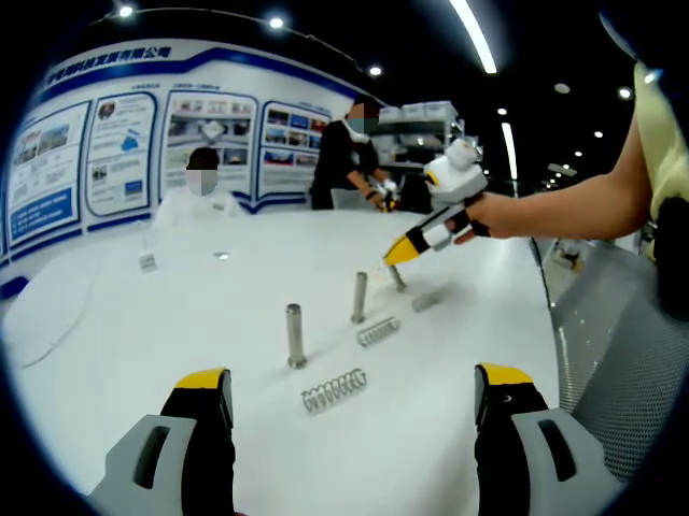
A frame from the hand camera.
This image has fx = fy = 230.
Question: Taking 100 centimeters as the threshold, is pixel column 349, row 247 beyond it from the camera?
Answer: Nope

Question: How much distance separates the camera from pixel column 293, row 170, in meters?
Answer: 2.403 meters

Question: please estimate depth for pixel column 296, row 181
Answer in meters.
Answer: 2.487 meters

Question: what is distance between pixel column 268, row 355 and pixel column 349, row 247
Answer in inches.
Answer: 15.9 inches

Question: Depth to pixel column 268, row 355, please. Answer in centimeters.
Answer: 19.1 centimeters

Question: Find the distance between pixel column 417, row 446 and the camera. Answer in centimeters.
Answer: 11.1 centimeters

